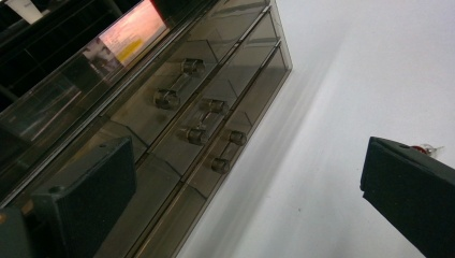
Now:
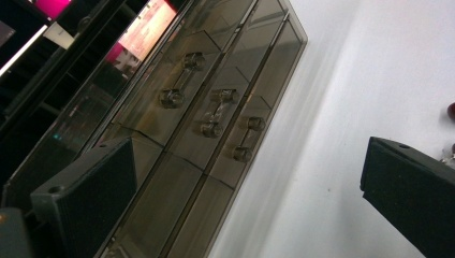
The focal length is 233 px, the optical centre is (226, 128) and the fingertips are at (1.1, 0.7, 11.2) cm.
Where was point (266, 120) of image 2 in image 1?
[246, 136]
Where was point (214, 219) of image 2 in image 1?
[182, 227]
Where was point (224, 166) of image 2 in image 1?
[201, 174]
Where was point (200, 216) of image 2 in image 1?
[169, 223]
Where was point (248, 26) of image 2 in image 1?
[246, 44]
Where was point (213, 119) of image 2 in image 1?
[200, 127]
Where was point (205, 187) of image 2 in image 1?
[180, 193]
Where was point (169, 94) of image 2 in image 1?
[166, 95]
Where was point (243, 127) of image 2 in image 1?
[224, 139]
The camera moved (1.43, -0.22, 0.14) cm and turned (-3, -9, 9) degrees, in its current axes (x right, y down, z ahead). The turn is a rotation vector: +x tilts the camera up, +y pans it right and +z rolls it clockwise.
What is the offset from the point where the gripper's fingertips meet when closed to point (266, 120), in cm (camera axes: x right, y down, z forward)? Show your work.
Same point in image 1: (246, 136)
Lens distortion: small
With the camera's turn undone = (246, 136) rotated by (3, 9, -9) degrees = (284, 118)
Parallax in x = 284 - 266 = 18 px
Pixels from centre = 284 - 226 = 58 px
Depth = (focal length * move right - pixels from centre * move ahead) / parallax = (233 * 1.43 - 58 * 0.14) / 18 = (333.19 - 8.12) / 18 = 325.07 / 18 = 18.1 cm
Right of the camera = (x - centre x) * depth / focal length = (266 - 226) * 18.1 / 233 = 3.1 cm
Down from the camera = (y - centre y) * depth / focal length = (120 - 128) * 18.1 / 233 = -0.6 cm
From the fingertips = (right, down, depth) - fingertips = (3.1, -0.6, 18.1) - (1.1, 0.7, 11.2) = (2.0, -1.3, 6.9) cm
Between the fingers? no
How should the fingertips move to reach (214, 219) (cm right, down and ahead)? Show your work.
Same point in image 1: (182, 227)
Lens distortion: small
With the camera's turn undone = (182, 227) rotated by (3, 9, -9) degrees = (234, 214)
Parallax in x = 234 - 214 = 20 px
Pixels from centre = 234 - 226 = 8 px
Depth = (focal length * move right - pixels from centre * move ahead) / parallax = (233 * 1.43 - 8 * 0.14) / 20 = (333.19 - 1.12) / 20 = 332.07 / 20 = 16.6 cm
Right of the camera = (x - centre x) * depth / focal length = (214 - 226) * 16.6 / 233 = -0.9 cm
Down from the camera = (y - centre y) * depth / focal length = (219 - 128) * 16.6 / 233 = 6.5 cm
From the fingertips = (right, down, depth) - fingertips = (-0.9, 6.5, 16.6) - (1.1, 0.7, 11.2) = (-2.0, 5.8, 5.4) cm
Between the fingers? no
